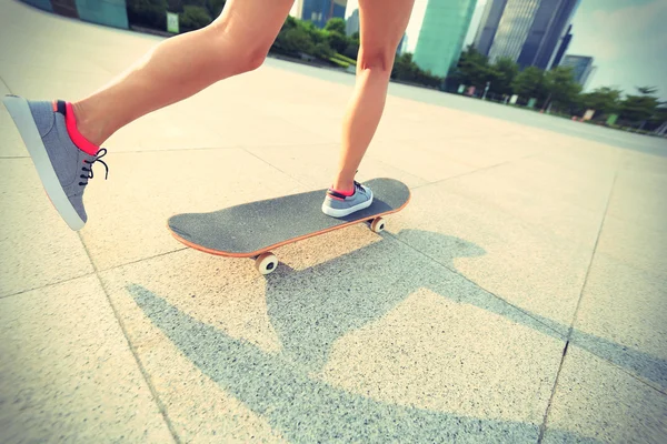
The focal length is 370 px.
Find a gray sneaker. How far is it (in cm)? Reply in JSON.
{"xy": [347, 201], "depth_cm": 123.8}
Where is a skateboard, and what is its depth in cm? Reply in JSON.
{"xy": [279, 223], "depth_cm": 110.5}
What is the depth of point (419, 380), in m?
0.807
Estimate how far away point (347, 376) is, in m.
0.784
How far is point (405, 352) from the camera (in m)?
0.863
